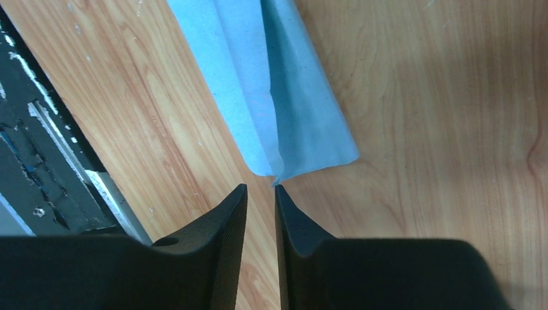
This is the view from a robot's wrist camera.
If the gripper moves 20 millimeters in the direction it points, is it still short of the light blue cloth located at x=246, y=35, or not?
A. No
B. Yes
Answer: B.
